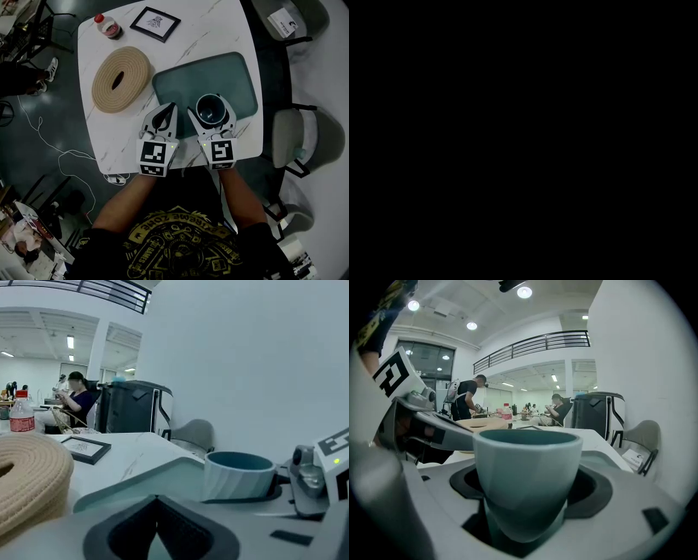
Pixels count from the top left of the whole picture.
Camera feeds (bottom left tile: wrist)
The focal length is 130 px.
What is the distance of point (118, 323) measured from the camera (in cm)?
215.0

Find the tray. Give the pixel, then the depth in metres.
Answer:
[136, 478], 0.240 metres

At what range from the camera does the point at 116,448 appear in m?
0.378

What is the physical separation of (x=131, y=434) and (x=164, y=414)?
90.1 centimetres

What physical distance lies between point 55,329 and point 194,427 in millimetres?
4076

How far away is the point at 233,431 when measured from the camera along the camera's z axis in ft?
3.857

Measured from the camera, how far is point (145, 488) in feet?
0.751

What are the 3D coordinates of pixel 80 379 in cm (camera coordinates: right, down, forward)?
(-112.7, -52.7, 129.8)

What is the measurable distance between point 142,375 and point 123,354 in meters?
3.031

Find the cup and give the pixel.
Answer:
(238, 473)

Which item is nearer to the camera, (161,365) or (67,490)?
(67,490)

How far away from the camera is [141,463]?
1.074 ft

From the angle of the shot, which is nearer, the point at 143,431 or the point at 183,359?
the point at 143,431

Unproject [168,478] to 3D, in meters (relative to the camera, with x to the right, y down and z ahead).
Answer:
(-0.011, 0.137, 0.282)

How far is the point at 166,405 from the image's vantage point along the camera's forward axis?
1466mm

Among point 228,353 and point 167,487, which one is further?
point 228,353

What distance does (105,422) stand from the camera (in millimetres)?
1743

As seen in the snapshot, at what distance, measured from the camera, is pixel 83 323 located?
2.133 metres

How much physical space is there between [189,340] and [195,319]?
313 millimetres
